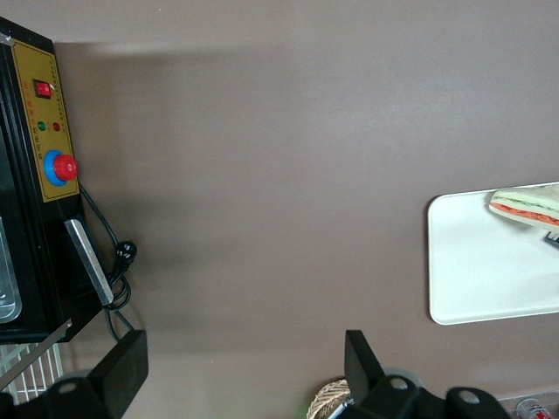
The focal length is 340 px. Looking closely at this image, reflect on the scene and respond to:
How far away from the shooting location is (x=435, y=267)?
0.64 metres

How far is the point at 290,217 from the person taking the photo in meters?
0.61

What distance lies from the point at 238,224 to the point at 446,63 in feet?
1.48

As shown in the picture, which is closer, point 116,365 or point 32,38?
point 116,365

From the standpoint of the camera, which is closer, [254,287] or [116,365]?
[116,365]

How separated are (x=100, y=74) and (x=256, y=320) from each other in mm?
505

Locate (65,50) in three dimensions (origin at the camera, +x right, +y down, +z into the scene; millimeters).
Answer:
(-347, -262, 539)

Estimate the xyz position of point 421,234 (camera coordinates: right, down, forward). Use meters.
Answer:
(0.257, 0.037, 0.623)

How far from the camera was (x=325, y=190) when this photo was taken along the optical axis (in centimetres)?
59.9

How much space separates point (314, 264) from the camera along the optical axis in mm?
626

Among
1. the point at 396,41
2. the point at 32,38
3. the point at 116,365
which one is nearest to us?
the point at 116,365

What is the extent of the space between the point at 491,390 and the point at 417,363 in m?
0.18

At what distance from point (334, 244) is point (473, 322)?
324 mm

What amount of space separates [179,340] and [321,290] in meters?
0.29

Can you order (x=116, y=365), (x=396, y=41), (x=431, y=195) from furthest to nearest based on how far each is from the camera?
(x=431, y=195)
(x=396, y=41)
(x=116, y=365)

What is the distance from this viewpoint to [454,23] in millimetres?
554

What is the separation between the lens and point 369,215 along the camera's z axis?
612 mm

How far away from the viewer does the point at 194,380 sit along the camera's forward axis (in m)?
0.66

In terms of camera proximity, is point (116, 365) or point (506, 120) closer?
point (116, 365)

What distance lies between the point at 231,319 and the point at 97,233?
0.29 m

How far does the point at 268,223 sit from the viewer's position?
1.991 ft

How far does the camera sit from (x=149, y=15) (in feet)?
1.76

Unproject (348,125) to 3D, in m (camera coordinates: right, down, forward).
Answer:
(0.115, -0.152, 0.579)
